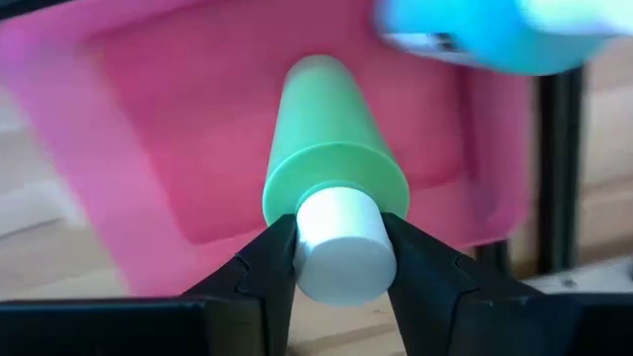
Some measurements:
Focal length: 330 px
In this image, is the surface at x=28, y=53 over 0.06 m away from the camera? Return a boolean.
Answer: True
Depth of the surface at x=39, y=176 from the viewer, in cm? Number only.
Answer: 24.8
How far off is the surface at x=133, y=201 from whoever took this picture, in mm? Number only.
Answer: 260
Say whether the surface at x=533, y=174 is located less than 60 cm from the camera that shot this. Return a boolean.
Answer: True
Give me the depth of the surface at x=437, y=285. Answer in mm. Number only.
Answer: 66
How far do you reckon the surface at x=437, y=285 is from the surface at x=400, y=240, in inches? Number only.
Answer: 0.8
